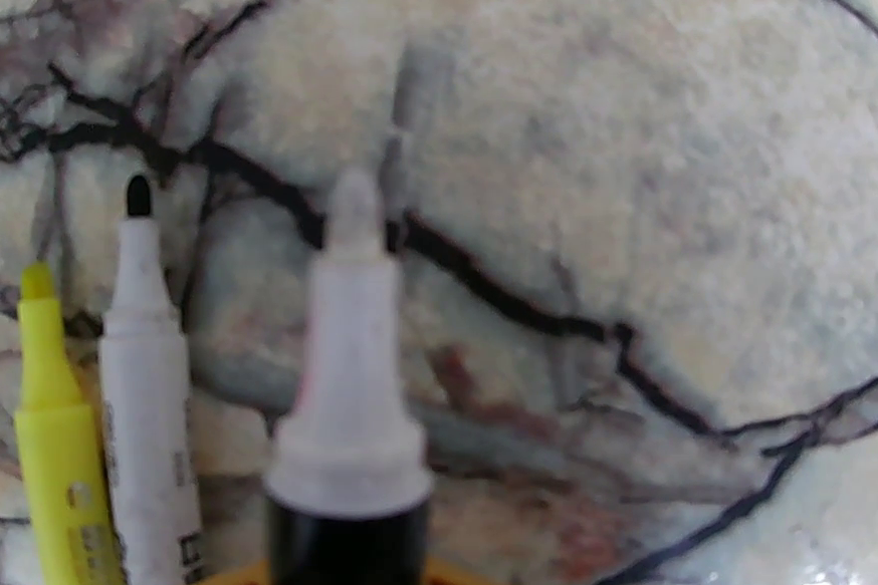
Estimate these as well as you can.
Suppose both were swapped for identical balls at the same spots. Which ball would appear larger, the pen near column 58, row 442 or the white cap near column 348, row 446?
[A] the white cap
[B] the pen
A

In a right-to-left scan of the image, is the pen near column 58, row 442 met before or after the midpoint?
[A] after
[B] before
A

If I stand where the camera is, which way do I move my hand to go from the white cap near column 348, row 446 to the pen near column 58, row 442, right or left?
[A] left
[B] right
A

